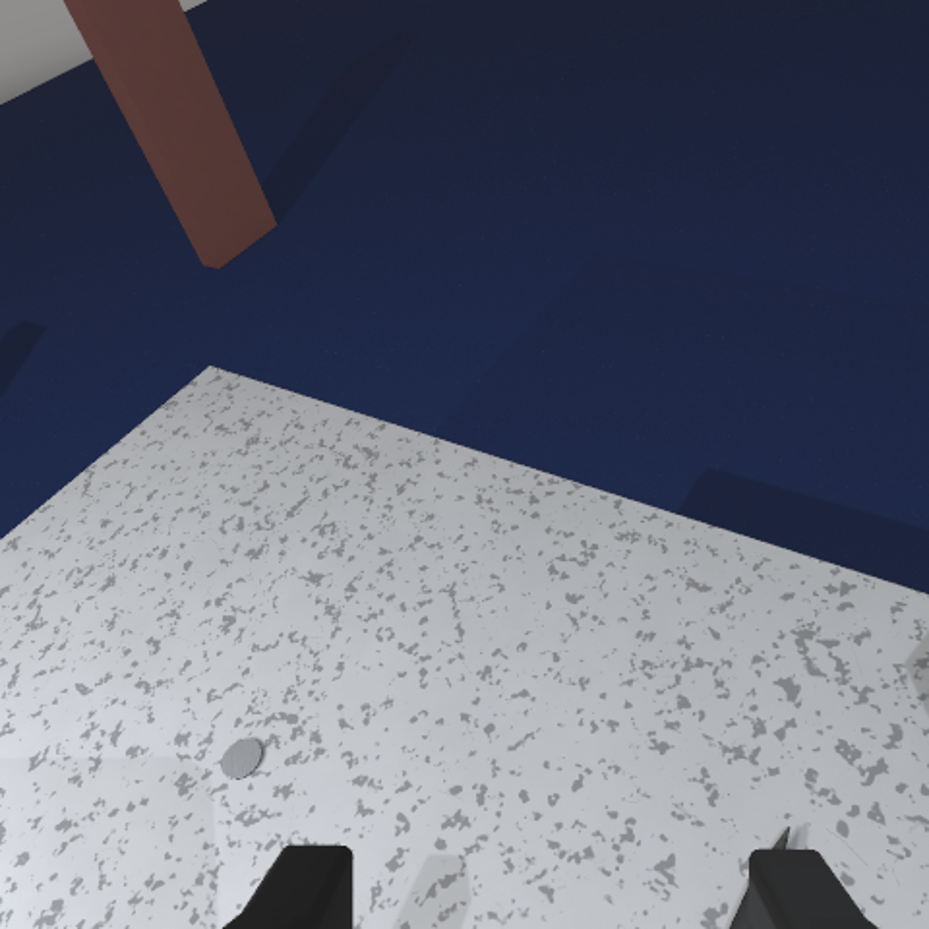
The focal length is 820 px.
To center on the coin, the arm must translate left.
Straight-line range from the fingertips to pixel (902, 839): 31.5 centimeters.
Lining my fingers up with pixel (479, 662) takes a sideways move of 3.4 centimeters left.
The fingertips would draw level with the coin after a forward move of 33.2 centimeters.
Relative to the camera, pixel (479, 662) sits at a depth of 46.0 centimeters.
